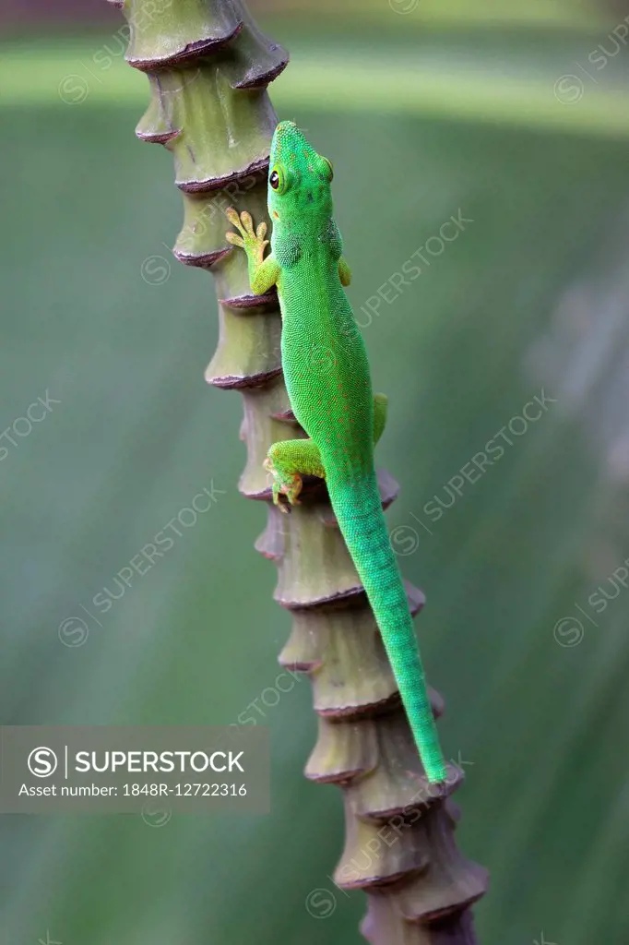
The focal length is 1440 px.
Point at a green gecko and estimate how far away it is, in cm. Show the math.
Location: (329, 400)
Edge pixels: (278, 125), (429, 778)
Size in pixels = sqrt((429 - 278)^2 + (778 - 125)^2) = 670 px
True size: about 14.0 cm
Depth = focal length * true size / size in pixels = 1440 * 14.0 / 670 = 30.1 cm
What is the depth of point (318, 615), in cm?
27.5
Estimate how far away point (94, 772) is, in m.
0.359
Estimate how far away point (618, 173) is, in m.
0.406
